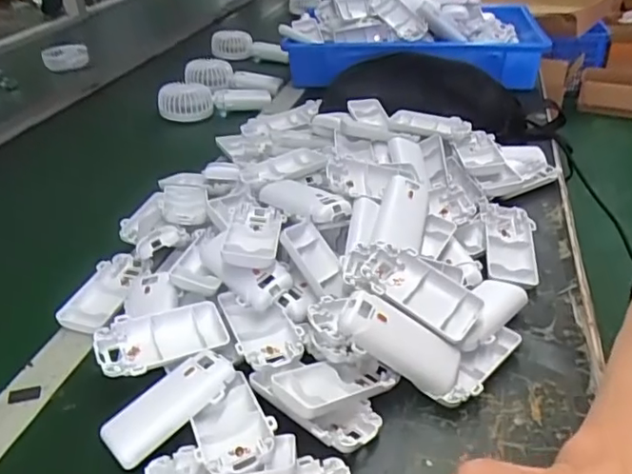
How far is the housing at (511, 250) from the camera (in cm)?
53.2
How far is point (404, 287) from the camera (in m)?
0.431
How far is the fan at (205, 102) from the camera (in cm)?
95.1
